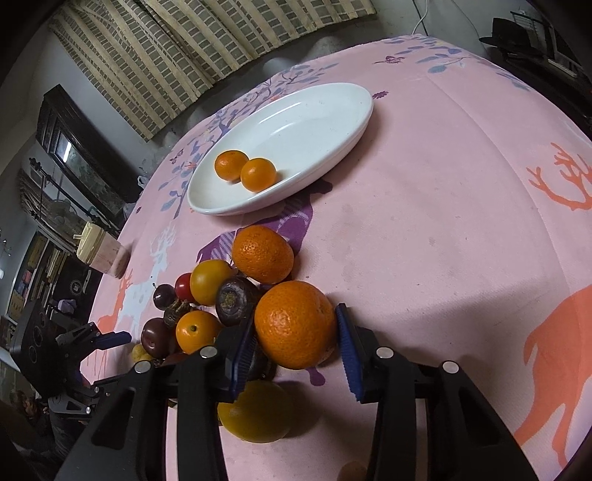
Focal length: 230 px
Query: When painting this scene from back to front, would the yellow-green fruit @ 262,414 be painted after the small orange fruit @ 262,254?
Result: Yes
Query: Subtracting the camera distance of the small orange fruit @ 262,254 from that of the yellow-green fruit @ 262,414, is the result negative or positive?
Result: Negative
